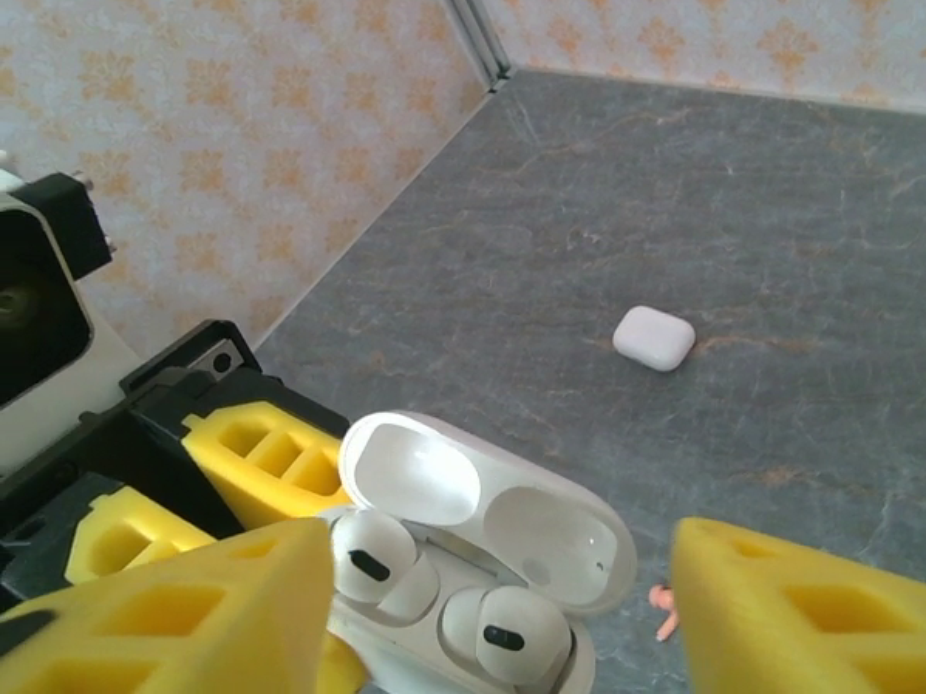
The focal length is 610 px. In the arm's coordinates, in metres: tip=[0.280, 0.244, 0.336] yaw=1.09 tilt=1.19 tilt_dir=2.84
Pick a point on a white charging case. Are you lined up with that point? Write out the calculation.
White charging case: at (432, 614)
Where the gripper would land if it went straight down: (554, 585)
Offset right in the image ≈ -0.020 m
Offset up in the image ≈ -0.005 m
Image right, in the arm's axes = (cos(yaw), sin(yaw)) = (cos(1.09), sin(1.09)) = (0.462, 0.887)
Image up, in the arm's axes = (-sin(yaw), cos(yaw)) = (-0.887, 0.462)
Move = offset right × image right + offset up × image up = -0.020 × (0.462, 0.887) + (-0.005) × (-0.887, 0.462) = (-0.005, -0.020) m
New position = tip + move = (0.280, 0.244) + (-0.005, -0.020) = (0.275, 0.224) m
Distance to move = √((-0.005)² + (-0.020)²) = 0.021 m
Lined up (within 0.02 m)? 0.021 ≥ 0.02, so no
